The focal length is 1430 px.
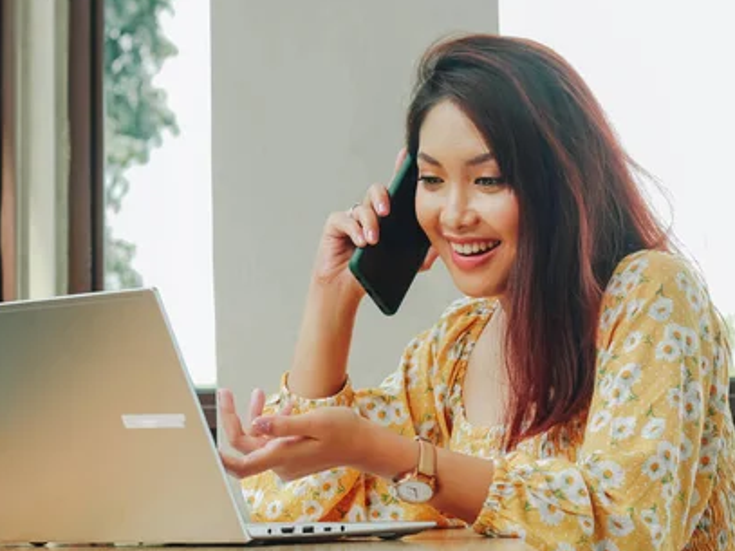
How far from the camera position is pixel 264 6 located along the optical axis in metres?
2.97

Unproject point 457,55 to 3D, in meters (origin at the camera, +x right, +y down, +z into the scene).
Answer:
(0.11, -0.28, 1.82)

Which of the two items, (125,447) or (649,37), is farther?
(649,37)

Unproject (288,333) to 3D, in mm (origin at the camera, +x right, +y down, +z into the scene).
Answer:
(-160, 117, 2893)

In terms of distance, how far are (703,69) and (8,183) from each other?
153 cm

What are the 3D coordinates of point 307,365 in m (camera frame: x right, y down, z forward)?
(-0.08, 0.12, 1.85)

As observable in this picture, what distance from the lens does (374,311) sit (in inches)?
113

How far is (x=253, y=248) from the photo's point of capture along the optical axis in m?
2.93

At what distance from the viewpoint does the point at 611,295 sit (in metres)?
1.61

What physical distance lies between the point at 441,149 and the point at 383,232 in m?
0.16

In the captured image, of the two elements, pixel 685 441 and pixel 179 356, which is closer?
pixel 179 356

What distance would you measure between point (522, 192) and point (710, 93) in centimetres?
162

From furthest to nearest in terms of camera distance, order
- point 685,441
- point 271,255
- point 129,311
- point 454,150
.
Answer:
point 271,255 → point 454,150 → point 685,441 → point 129,311

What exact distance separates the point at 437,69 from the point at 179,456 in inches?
32.1

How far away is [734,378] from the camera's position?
3.12 m

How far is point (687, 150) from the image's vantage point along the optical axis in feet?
10.4

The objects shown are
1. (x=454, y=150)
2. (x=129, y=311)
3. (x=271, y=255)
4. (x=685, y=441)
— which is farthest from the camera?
(x=271, y=255)

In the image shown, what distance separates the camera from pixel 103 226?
3.22m

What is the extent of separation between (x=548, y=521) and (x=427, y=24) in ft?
5.73

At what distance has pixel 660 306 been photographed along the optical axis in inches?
60.5

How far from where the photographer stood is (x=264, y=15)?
9.75 ft

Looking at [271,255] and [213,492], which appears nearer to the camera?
[213,492]

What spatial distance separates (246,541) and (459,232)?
25.3 inches
